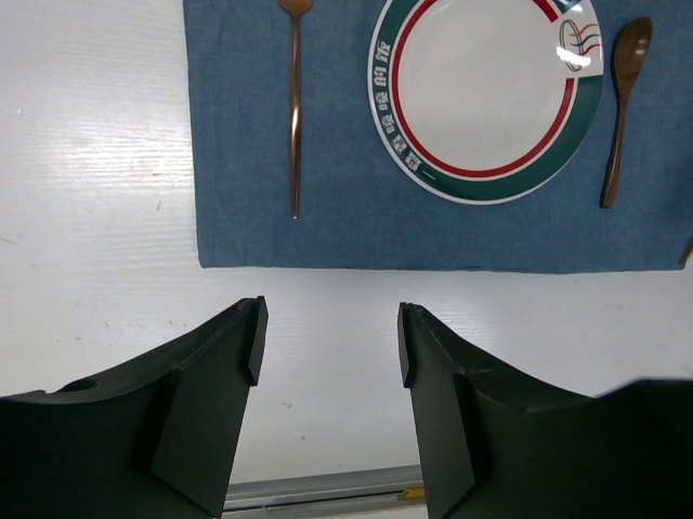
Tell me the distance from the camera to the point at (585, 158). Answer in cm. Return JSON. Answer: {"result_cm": 39}
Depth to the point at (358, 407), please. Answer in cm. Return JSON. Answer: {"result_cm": 41}
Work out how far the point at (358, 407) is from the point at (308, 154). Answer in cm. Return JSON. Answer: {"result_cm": 24}
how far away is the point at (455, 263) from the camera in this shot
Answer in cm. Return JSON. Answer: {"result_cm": 38}
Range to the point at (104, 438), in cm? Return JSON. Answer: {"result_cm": 6}
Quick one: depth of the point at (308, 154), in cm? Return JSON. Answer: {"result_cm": 35}
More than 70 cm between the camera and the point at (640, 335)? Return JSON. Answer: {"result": false}
